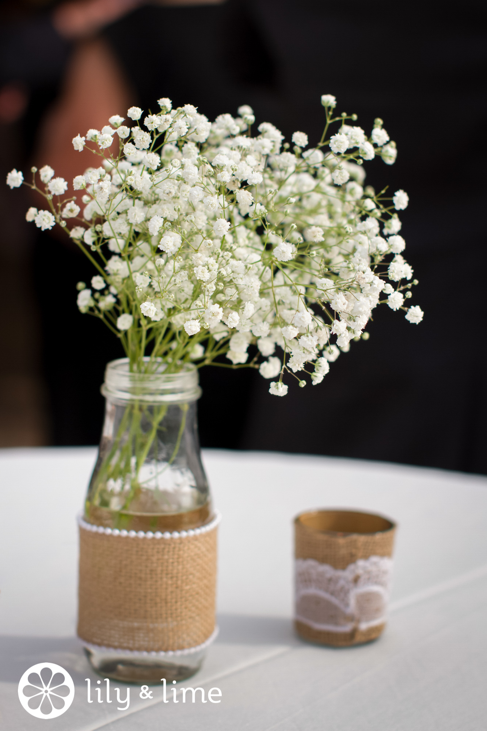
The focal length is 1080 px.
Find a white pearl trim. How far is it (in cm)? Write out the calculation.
Location: (149, 532)
Edge pixels: (83, 529), (213, 529)
Apparent span = 213 − 83 = 130 px
Physical span ≈ 5.9 cm
Depth = focal length × physical span ÷ apparent span = 1080 × 5.9 ÷ 130 = 49.0 cm
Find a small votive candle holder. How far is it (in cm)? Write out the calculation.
Location: (341, 575)
Edge pixels: (338, 645), (346, 511)
Apparent span = √((346 − 338)² + (645 − 511)²) = 134 px
Physical span ≈ 6.5 cm
Depth = focal length × physical span ÷ apparent span = 1080 × 6.5 ÷ 134 = 52.4 cm
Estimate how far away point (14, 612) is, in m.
0.55
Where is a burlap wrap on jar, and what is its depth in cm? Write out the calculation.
Location: (146, 588)
Edge pixels: (79, 593), (215, 582)
Apparent span = √((215 − 79)² + (593 − 582)²) = 136 px
Physical span ≈ 6.1 cm
Depth = focal length × physical span ÷ apparent span = 1080 × 6.1 ÷ 136 = 48.4 cm
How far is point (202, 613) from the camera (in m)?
0.49
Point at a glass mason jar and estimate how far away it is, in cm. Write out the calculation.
Location: (149, 484)
Edge pixels: (143, 680), (151, 359)
Apparent span = √((151 − 143)² + (680 − 359)²) = 321 px
Physical span ≈ 14.4 cm
Depth = focal length × physical span ÷ apparent span = 1080 × 14.4 ÷ 321 = 48.4 cm
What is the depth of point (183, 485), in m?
0.49
